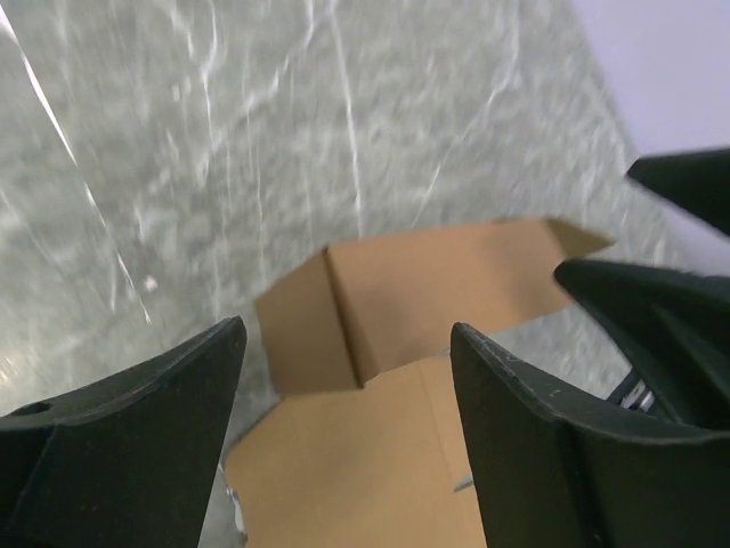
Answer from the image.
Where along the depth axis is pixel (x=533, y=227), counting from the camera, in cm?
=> approximately 25.6 centimetres
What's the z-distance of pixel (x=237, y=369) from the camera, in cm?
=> approximately 14.4 centimetres
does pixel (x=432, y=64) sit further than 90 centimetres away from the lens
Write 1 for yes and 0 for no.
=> 0
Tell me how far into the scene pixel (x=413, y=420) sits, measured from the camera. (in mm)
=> approximately 310 millimetres
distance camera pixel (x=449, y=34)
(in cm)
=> approximately 42.5 centimetres
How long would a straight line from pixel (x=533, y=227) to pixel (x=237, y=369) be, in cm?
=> approximately 18.7 centimetres
